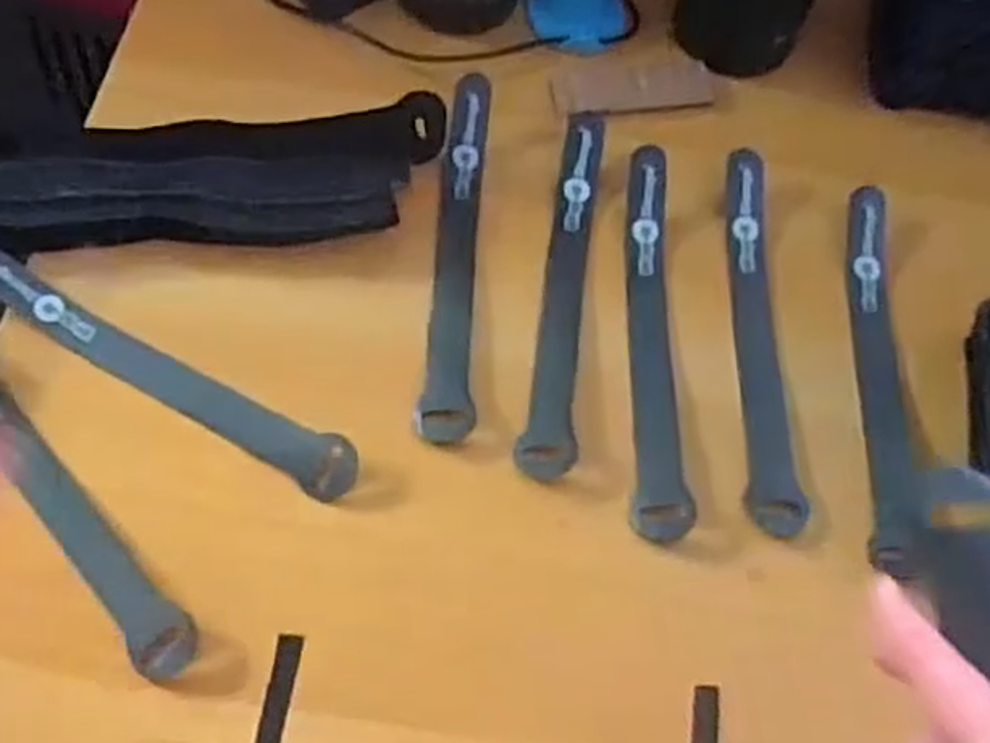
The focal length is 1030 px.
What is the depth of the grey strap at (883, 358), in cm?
46.4
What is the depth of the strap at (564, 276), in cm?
48.8
